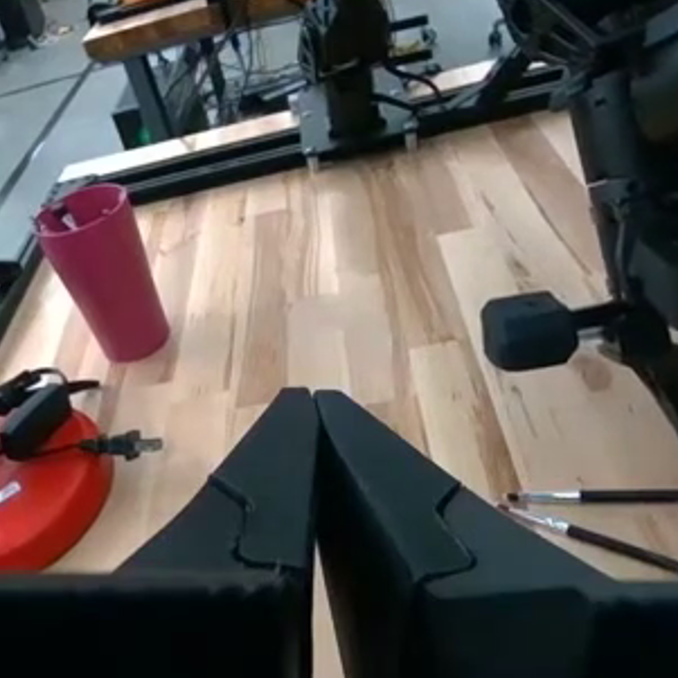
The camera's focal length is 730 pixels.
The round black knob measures 1.9 in across.
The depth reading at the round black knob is 15.1 in.
